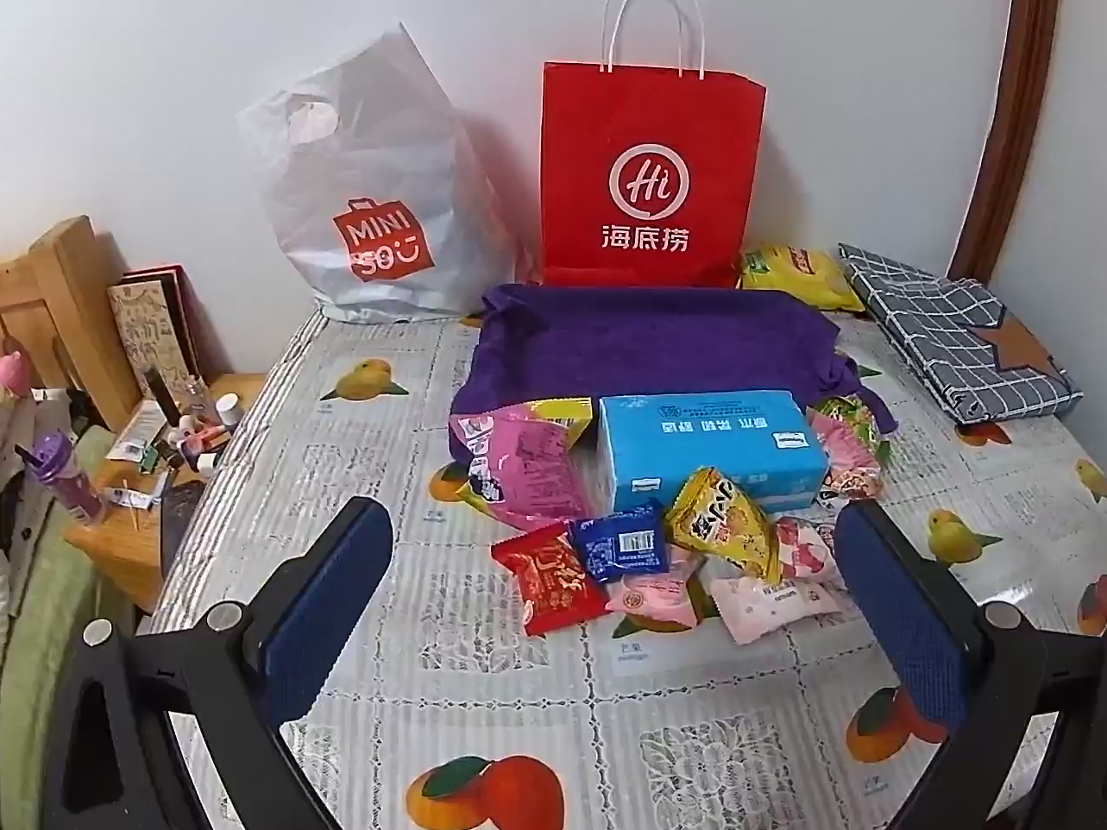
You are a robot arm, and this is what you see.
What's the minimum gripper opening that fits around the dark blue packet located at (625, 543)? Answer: 5.7 cm.
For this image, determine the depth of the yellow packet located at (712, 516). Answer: 31.8 cm.
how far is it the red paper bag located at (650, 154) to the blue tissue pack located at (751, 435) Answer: 31.3 cm.
